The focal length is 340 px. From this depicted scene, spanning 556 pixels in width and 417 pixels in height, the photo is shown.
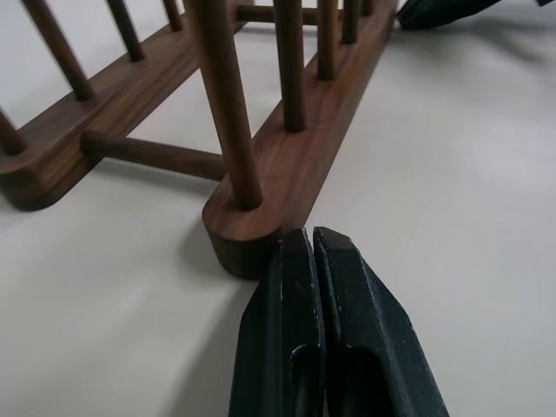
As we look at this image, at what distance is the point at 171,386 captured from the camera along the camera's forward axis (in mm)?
86

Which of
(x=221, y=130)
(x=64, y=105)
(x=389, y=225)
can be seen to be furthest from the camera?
(x=64, y=105)

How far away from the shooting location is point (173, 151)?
0.406ft

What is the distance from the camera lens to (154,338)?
9.4 cm

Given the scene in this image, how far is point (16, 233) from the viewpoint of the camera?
0.412ft

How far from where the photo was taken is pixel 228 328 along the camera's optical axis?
9.5cm

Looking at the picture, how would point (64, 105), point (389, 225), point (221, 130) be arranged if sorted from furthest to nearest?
point (64, 105) → point (389, 225) → point (221, 130)

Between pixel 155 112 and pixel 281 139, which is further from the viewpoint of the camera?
pixel 155 112

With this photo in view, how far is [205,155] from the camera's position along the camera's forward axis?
12.0cm

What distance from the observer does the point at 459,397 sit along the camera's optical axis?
78 millimetres

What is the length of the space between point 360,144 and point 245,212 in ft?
0.232

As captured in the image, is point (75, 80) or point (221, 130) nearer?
point (221, 130)

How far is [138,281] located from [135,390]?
3.2cm

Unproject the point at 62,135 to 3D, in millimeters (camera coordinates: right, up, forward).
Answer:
(-85, 30, 135)

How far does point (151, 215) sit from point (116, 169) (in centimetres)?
3.7

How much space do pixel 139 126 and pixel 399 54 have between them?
0.494 ft

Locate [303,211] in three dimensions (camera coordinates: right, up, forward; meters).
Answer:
(0.008, -0.001, 0.110)

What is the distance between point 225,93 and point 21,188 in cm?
10.1

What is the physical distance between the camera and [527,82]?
16.4 cm

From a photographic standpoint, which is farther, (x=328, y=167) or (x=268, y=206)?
(x=328, y=167)

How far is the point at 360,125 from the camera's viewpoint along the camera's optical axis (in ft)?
0.506

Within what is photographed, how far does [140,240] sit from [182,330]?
39mm

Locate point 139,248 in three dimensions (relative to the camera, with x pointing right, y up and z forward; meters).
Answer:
(-0.047, -0.013, 0.116)
